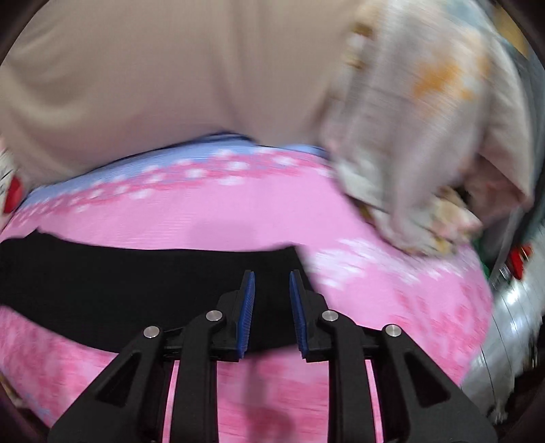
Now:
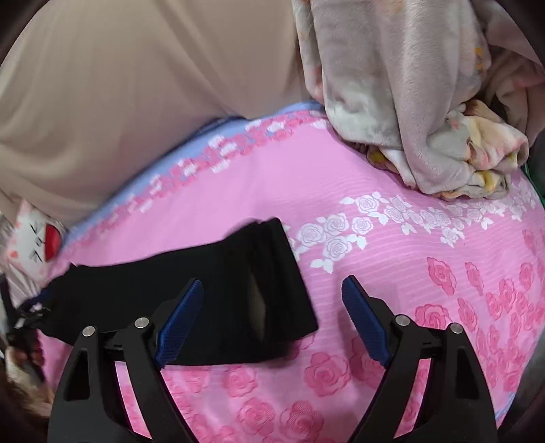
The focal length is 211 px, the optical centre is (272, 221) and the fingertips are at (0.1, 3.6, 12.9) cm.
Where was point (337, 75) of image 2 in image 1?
[360, 144]
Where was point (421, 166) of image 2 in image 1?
[399, 228]
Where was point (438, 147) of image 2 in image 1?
[413, 217]
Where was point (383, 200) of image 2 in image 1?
[368, 245]
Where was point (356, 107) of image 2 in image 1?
[365, 172]
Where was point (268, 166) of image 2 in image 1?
[281, 196]
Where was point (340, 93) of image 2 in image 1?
[357, 158]
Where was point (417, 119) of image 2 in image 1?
[408, 198]
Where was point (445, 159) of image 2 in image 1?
[415, 227]
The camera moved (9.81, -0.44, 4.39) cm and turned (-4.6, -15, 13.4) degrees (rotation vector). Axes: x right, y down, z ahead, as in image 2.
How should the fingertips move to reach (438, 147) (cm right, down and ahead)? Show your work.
In image 1: (413, 217)
Lens distortion: too large to triangulate
Estimated depth: about 16.4 cm
Right of the camera: about 18.0 cm
Down from the camera: about -8.1 cm
Offset = (right, down, depth) - fingertips = (18.0, -8.1, 16.4) - (0.1, 3.6, 12.9) = (17.9, -11.7, 3.5) cm
Between the fingers? no
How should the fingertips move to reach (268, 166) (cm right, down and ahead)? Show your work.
In image 1: (281, 196)
Lens distortion: small
Without the rotation = (281, 196) rotated by (4.6, 15, -13.4) degrees = (330, 169)
Shift in x = 330 - 268 = 62 px
Pixels from centre = 330 - 272 = 58 px
Depth = (focal length * move right - pixels from centre * move ahead) / shift = (211 * 9.81 - 58 * 4.39) / 62 = (2069.91 - 254.62) / 62 = 1815.29 / 62 = 29.3 cm
Right of the camera = (x - centre x) * depth / focal length = (268 - 272) * 29.3 / 211 = -0.6 cm
Down from the camera = (y - centre y) * depth / focal length = (166 - 221) * 29.3 / 211 = -7.6 cm
Offset = (right, down, depth) - fingertips = (-0.6, -7.6, 29.3) - (0.1, 3.6, 12.9) = (-0.7, -11.2, 16.4) cm
Between the fingers? no
